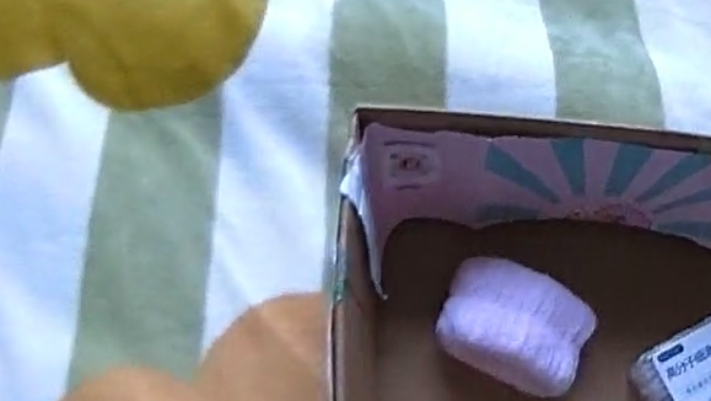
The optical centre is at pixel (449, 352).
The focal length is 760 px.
Q1. Determine the 3D coordinates of the pink fluffy roll in the camera frame, defined as x right, y down, z forward, and express them in cm.
A1. (2.8, 1.8, 37.9)

